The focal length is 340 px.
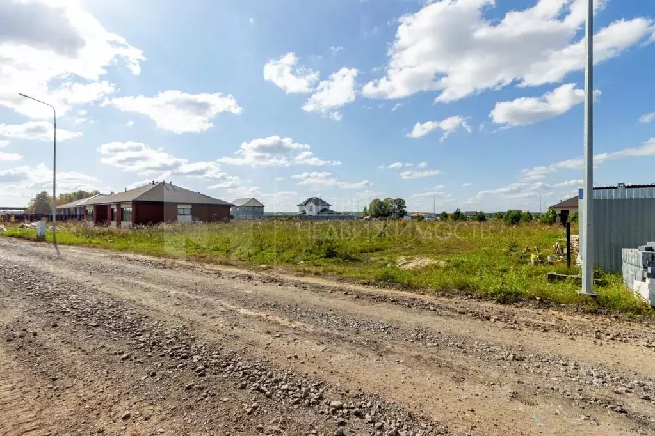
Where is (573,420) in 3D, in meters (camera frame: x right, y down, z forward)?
(1.92, 1.59, 2.68)

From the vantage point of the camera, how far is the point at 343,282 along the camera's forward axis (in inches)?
328

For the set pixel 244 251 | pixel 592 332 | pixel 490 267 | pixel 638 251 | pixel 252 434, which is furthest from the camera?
pixel 244 251

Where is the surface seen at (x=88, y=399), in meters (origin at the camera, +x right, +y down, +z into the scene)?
(-2.11, 1.60, 3.03)

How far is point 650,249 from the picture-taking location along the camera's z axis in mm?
6879

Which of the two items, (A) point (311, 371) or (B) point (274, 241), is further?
(B) point (274, 241)

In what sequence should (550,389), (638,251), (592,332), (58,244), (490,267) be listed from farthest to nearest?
(58,244) → (490,267) → (638,251) → (592,332) → (550,389)

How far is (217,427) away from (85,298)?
5166mm

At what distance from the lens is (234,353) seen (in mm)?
3869

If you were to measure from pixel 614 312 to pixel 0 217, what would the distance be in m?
61.5

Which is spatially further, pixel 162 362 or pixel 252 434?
pixel 162 362

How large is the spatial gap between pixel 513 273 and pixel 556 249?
500 cm

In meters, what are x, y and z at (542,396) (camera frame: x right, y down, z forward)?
(1.90, 1.58, 3.03)

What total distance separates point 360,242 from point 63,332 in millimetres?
13081

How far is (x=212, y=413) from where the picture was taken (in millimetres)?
2777

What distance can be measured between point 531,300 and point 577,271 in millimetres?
2720

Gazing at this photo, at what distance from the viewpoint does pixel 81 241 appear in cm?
1828

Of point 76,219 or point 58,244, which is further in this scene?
point 76,219

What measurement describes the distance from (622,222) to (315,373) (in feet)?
29.3

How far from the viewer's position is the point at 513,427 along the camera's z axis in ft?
8.51

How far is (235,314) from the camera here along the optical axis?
5422mm

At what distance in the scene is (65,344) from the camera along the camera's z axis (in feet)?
13.8

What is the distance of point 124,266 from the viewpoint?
34.4 feet
